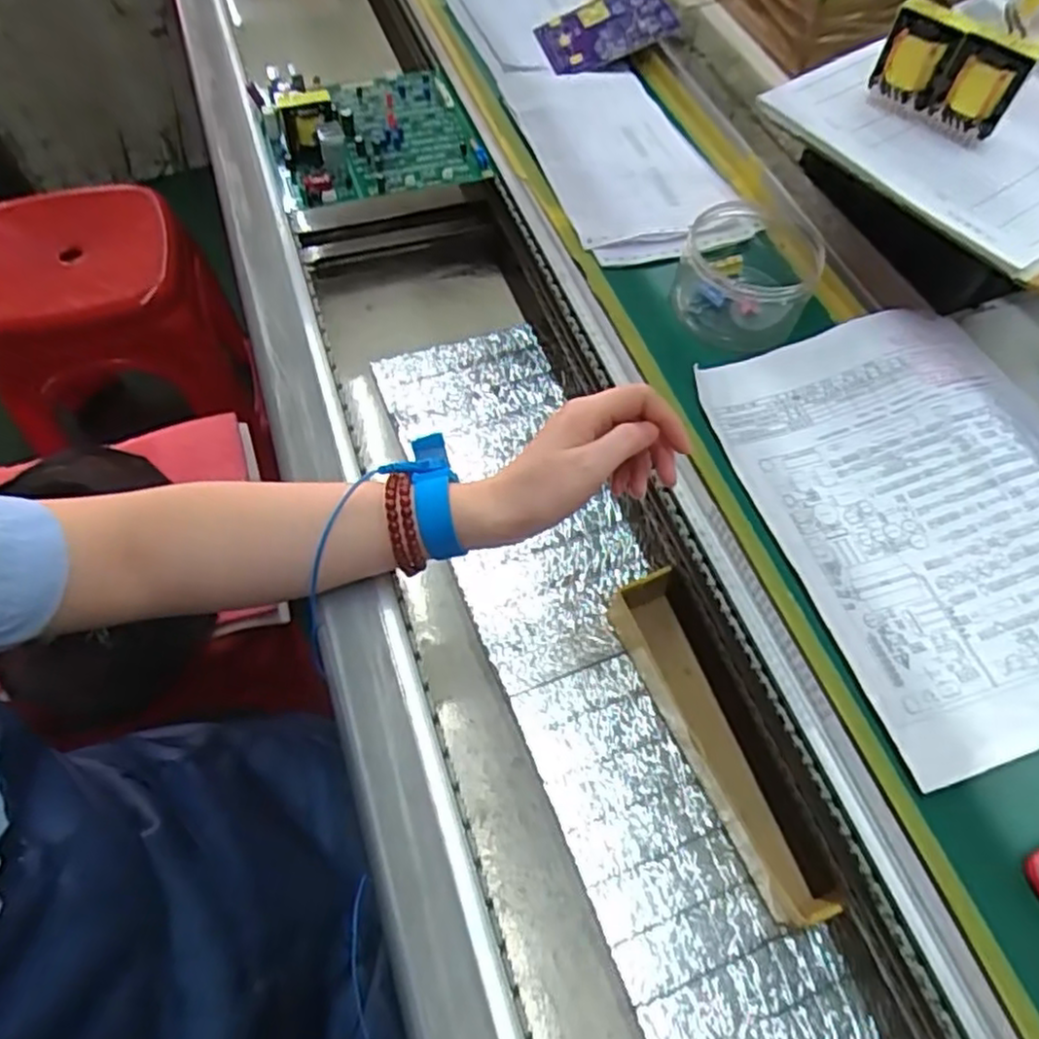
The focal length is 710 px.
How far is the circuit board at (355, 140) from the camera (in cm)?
64.3
